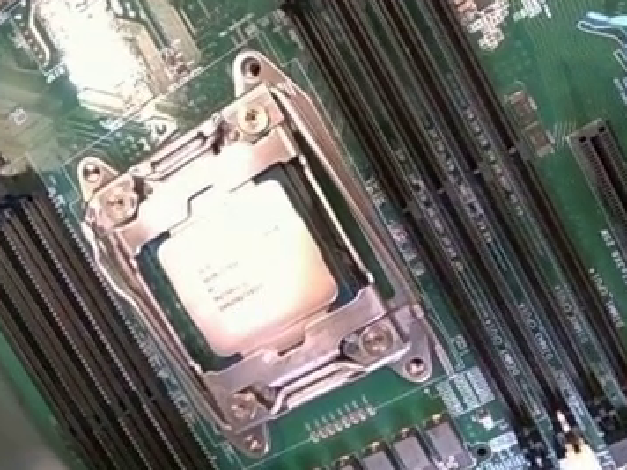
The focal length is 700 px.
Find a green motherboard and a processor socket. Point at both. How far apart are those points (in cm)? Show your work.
Green motherboard: pixel (106, 11), depth: about 19.3 cm
Processor socket: pixel (243, 243), depth: about 19.4 cm
Gap in the image plane: about 7.6 cm
Depth gap = 19.4 - 19.3 = 0.1 cm
Straight-line distance = sqrt(gap in the image plane^2 + depth gap^2) = sqrt(7.6^2 + 0.1^2) = 7.6 cm
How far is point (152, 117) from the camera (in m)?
0.20
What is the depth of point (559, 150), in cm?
18.0
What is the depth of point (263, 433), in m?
0.21
